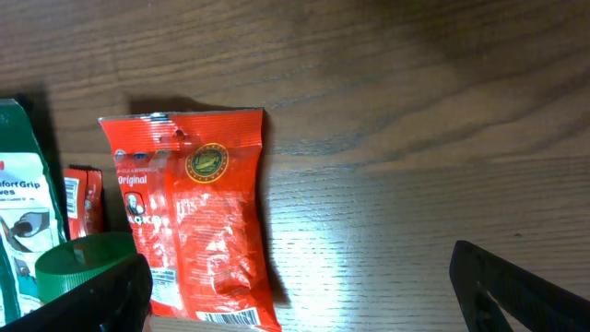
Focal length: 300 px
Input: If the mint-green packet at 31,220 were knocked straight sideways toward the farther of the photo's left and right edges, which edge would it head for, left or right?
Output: right
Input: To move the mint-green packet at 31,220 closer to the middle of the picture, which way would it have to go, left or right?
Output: right
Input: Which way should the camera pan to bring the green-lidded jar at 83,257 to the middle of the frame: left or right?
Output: left
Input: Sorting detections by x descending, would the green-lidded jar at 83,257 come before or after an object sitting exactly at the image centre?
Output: after
